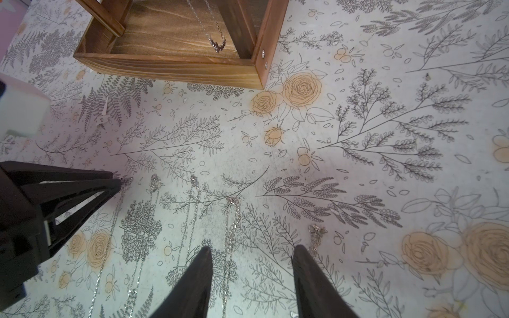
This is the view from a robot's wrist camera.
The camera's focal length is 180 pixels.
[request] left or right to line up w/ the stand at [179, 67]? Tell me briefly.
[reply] The stand at [179, 67] is positioned to the gripper's left.
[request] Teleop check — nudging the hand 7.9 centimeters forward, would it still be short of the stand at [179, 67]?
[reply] Yes.
